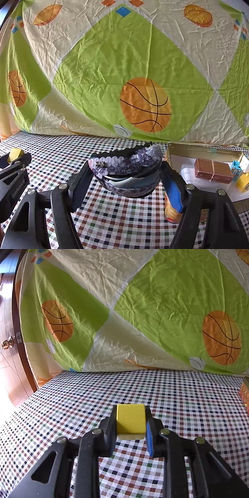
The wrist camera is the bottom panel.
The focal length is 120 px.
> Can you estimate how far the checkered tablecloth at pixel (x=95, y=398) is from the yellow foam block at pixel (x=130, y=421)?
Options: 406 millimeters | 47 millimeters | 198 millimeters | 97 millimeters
198 millimeters
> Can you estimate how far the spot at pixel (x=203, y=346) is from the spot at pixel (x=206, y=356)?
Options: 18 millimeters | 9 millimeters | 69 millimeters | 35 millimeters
35 millimeters
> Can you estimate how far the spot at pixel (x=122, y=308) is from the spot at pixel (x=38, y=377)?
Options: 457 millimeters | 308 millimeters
457 millimeters
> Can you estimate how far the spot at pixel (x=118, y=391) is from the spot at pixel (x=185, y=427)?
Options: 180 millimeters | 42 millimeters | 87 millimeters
180 millimeters
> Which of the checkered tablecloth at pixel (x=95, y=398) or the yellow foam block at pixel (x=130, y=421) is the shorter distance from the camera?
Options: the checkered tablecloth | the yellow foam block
the yellow foam block
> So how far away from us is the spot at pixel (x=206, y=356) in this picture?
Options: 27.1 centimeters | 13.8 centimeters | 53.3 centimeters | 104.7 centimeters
27.1 centimeters
